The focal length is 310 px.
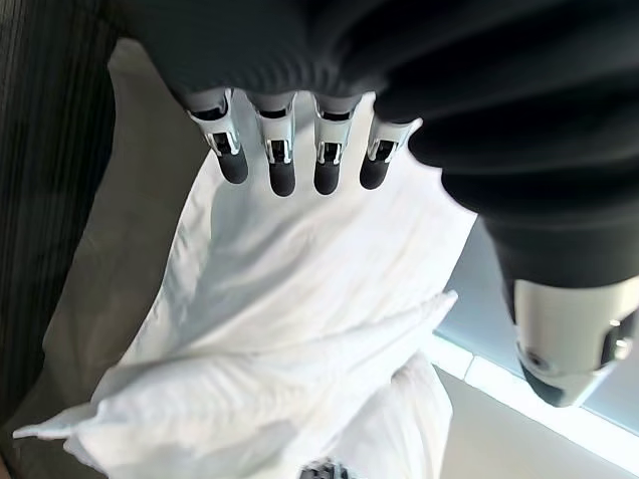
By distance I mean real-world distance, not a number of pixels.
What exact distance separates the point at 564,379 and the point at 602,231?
2.16 inches

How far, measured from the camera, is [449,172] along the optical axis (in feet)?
0.253

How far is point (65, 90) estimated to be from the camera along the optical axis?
0.595 meters

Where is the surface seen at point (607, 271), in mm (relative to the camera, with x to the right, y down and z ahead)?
(60, 7, 64)

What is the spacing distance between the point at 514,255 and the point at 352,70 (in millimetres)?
56

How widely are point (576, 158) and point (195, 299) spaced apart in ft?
1.215

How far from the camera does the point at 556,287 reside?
73mm

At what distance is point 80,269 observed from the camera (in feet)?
1.552

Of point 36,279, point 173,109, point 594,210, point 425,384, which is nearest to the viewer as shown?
point 594,210

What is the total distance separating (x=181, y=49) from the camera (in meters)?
0.069

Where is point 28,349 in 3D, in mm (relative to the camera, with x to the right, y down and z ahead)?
(-574, 219, 621)

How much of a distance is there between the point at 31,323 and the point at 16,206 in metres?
0.230

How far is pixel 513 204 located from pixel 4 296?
2.702ft

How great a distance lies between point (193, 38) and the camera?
6.6 cm

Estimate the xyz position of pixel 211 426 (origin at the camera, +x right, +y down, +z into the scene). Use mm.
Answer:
(-110, 192, 316)

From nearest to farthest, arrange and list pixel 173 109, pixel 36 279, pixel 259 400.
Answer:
1. pixel 259 400
2. pixel 173 109
3. pixel 36 279

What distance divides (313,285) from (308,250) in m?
0.045

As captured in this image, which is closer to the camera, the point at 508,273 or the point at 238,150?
the point at 508,273

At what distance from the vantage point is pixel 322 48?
63 mm

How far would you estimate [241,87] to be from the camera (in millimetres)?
78

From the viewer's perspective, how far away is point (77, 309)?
44.1cm

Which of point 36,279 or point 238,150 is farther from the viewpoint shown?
point 36,279

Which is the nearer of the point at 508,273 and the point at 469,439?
the point at 508,273
